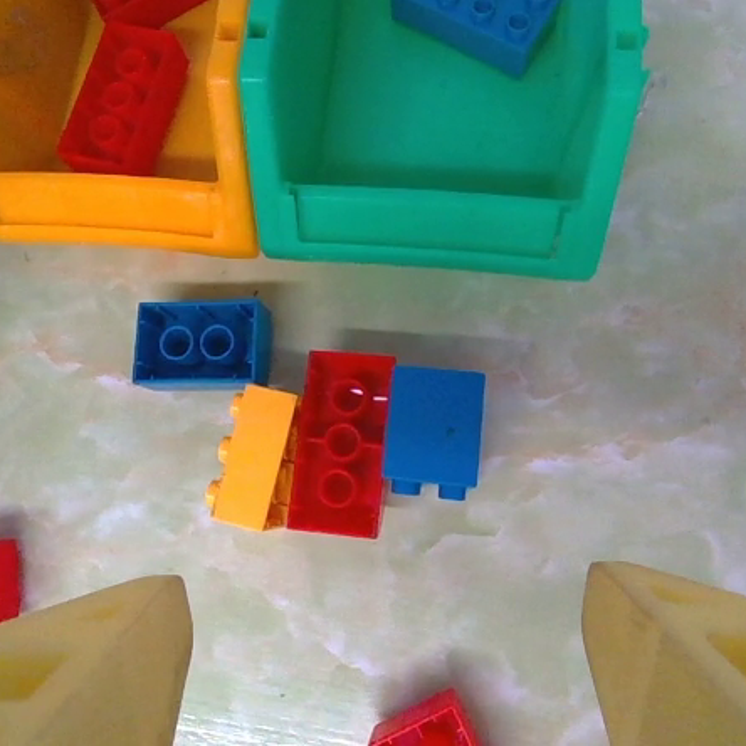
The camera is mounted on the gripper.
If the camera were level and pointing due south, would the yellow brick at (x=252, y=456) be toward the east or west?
east
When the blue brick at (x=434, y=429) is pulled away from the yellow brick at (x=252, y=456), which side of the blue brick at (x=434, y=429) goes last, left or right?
left
